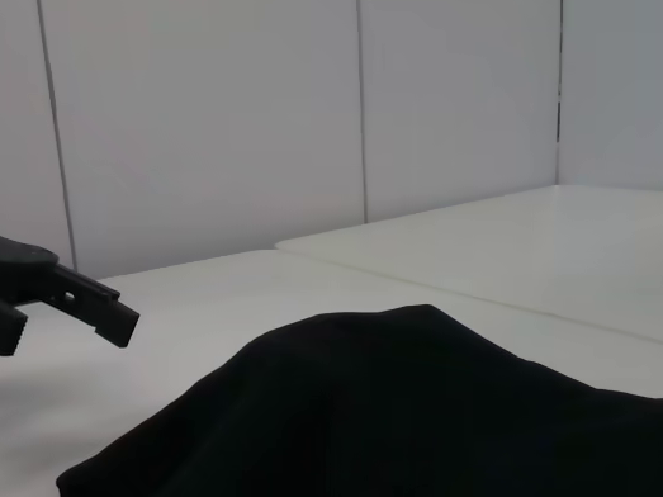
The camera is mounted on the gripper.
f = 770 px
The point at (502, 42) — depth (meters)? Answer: approx. 1.154 m
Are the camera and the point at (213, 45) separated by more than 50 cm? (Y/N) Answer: Y
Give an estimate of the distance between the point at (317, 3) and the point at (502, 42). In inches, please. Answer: approx. 13.1 in
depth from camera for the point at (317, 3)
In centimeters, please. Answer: approx. 96.1 cm
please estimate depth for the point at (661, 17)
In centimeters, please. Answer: approx. 110.6 cm
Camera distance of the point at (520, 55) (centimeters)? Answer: approx. 118.1 cm
